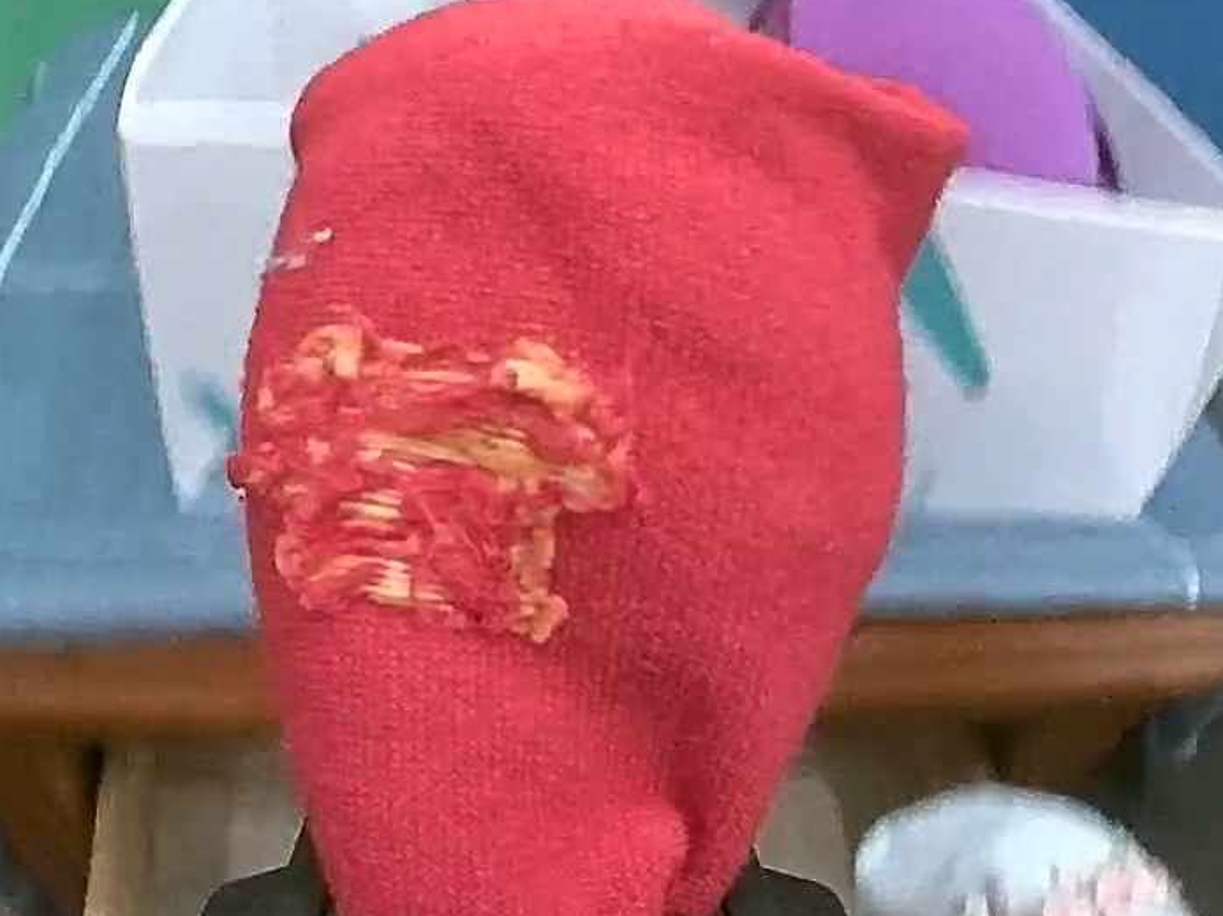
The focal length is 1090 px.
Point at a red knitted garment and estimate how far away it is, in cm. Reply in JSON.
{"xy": [568, 464], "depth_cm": 7.8}
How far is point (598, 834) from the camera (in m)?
0.08
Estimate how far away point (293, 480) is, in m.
0.08
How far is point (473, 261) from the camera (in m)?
0.08
